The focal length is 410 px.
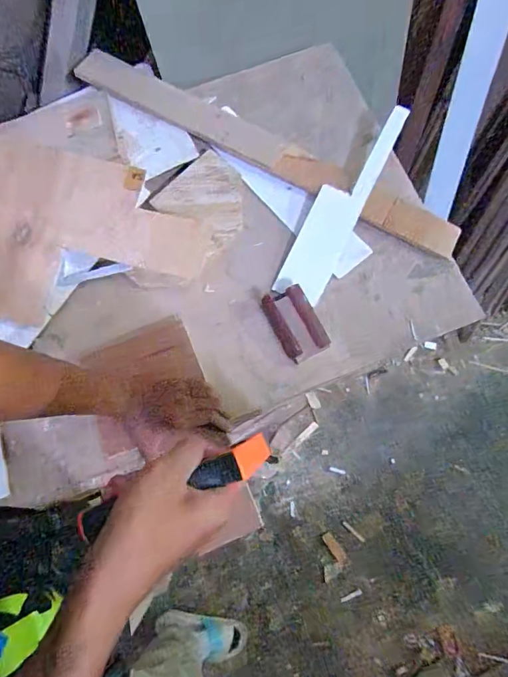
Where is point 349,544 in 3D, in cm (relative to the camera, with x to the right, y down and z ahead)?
(29.7, 64.0, 127.8)

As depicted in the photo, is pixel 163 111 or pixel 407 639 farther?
pixel 407 639

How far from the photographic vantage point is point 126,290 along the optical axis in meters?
0.620

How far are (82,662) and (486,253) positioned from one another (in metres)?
1.267

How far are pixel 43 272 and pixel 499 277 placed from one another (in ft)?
3.860

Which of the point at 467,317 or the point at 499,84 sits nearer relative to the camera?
the point at 467,317

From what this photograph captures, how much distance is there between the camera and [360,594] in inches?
48.34

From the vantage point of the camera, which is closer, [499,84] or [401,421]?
[499,84]

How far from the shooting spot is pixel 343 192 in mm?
618

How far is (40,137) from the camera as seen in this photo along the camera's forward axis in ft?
2.152

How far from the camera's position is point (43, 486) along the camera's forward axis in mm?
581

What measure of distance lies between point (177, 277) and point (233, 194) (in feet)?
0.518

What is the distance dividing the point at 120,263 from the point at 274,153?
301 mm

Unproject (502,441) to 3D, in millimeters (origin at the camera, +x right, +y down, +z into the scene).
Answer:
(792, 330, 1311)

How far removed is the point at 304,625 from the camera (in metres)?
1.236

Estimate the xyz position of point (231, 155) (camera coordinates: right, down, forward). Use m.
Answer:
(-0.036, -0.292, 0.655)

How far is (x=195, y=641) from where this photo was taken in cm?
117.3

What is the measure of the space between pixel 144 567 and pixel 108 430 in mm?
381

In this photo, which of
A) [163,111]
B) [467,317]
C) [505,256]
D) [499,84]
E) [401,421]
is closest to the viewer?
[467,317]

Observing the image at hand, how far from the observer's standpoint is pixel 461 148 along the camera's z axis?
3.376 ft

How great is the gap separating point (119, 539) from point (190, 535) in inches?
1.76

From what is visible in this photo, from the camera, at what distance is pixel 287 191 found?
65.7 centimetres

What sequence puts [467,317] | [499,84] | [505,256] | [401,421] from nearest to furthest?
[467,317], [499,84], [505,256], [401,421]
